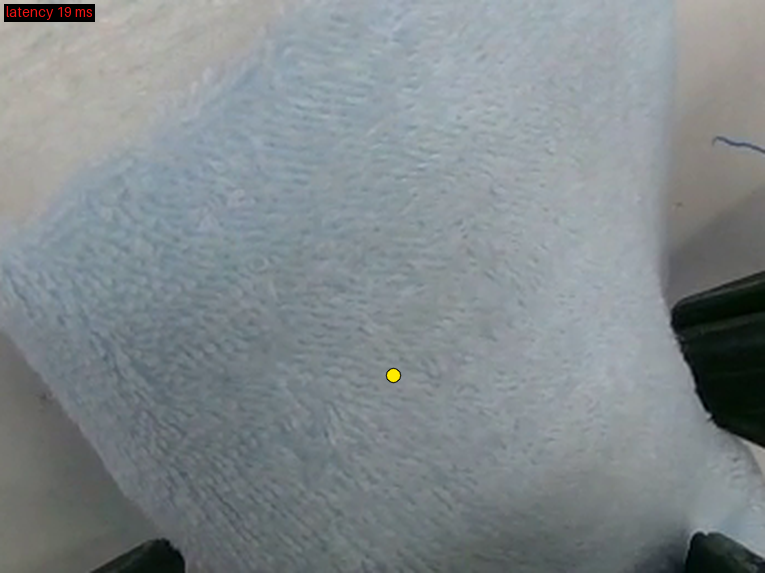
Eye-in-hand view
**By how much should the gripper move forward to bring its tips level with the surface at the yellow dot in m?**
0.008

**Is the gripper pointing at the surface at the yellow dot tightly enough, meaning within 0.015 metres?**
No.

